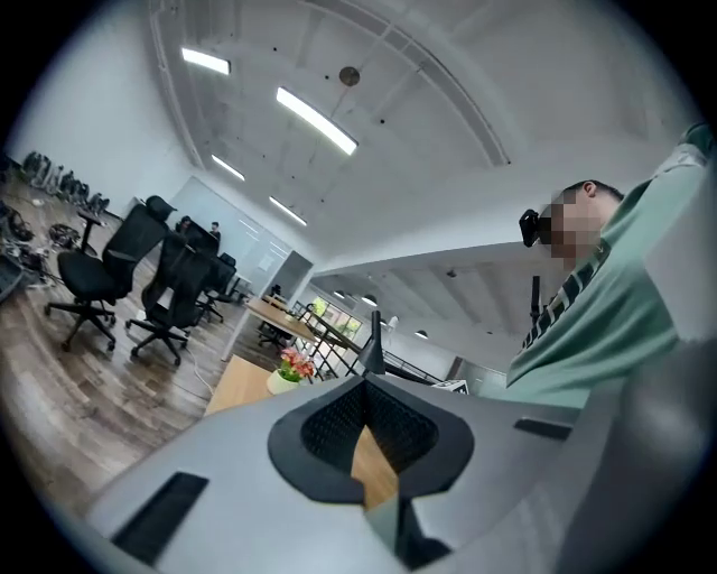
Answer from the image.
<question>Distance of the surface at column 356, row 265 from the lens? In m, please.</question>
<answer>about 3.07 meters</answer>
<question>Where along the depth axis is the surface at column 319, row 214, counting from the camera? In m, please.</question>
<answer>about 4.99 meters</answer>
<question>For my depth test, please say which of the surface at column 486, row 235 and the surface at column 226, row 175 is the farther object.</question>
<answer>the surface at column 226, row 175</answer>
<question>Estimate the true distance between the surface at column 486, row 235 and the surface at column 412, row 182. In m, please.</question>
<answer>about 1.95 meters</answer>
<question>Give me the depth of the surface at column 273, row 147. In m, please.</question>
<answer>about 3.08 meters</answer>
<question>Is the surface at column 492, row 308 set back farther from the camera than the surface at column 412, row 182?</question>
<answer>yes</answer>
